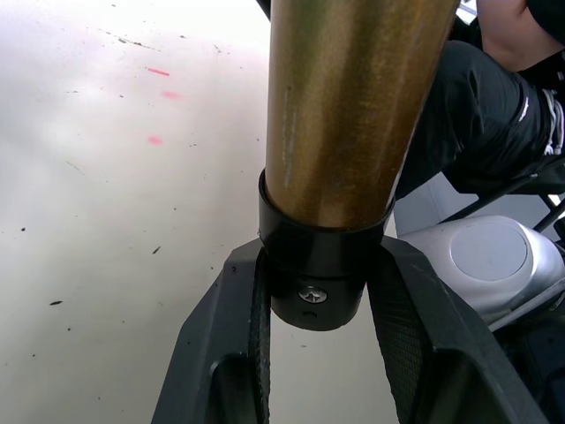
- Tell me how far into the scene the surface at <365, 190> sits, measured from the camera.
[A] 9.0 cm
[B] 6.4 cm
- B
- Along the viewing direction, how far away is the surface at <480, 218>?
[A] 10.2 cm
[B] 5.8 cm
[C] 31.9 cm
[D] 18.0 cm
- C
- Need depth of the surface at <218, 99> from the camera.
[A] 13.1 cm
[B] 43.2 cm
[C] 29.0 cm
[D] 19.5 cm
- D
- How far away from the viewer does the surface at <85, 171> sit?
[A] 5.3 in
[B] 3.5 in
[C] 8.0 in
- A
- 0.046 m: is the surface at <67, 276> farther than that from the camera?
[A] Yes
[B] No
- A
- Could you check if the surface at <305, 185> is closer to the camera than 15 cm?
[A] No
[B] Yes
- B
